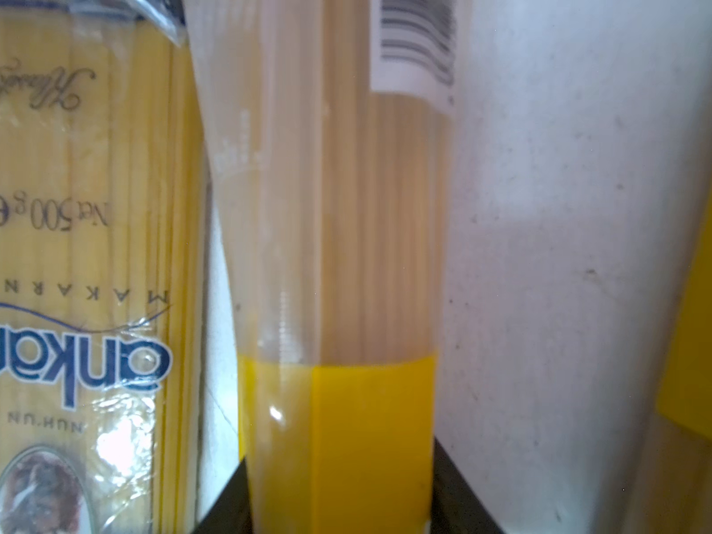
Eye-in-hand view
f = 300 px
Input: How far into the scene is the surface at 511,45, counting from the camera? Answer in inches.
Output: 4 inches
Input: In this photo, does the surface at 106,261 lie less than 2 inches from the point the shot was taken from?
Output: no
Input: Depth reading at the surface at 109,75? Answer in inches.
Output: 3 inches
Input: how far the surface at 474,188 from the surface at 109,75
Answer in inches.
Output: 5 inches
